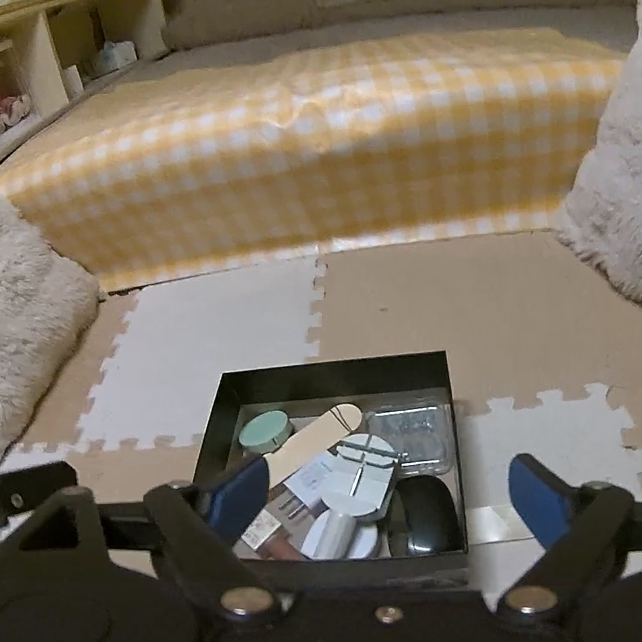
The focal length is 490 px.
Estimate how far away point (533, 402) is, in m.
0.430
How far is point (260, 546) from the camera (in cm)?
33.4
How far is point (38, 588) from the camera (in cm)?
4.6
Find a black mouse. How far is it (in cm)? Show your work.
Position in the image: (423, 525)
Endpoints: (386, 520), (456, 510)
Apparent size = √((456 − 386)² + (520 − 510)²) = 71 px
Physical size ≈ 5.1 cm
Distance = focal length × physical size / apparent size = 490 × 5.1 / 71 = 35.2 cm
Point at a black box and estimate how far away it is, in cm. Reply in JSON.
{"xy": [373, 382], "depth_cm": 41.9}
